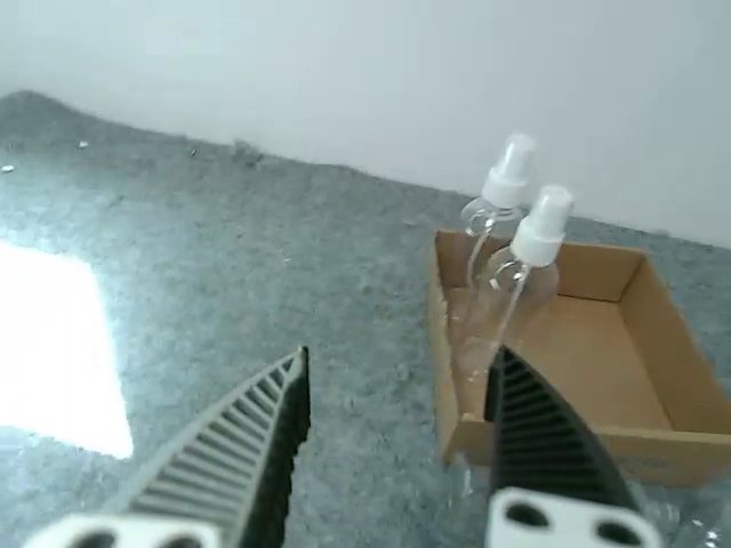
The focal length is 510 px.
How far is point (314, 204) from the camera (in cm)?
47.8
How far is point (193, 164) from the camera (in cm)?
50.8
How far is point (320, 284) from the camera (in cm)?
40.1
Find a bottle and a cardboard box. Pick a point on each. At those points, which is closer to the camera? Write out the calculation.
Bottle: pixel (519, 276), depth ~ 28.9 cm
Cardboard box: pixel (612, 345), depth ~ 38.4 cm
Compare the depths: 28.9 < 38.4
Closer to the camera: bottle
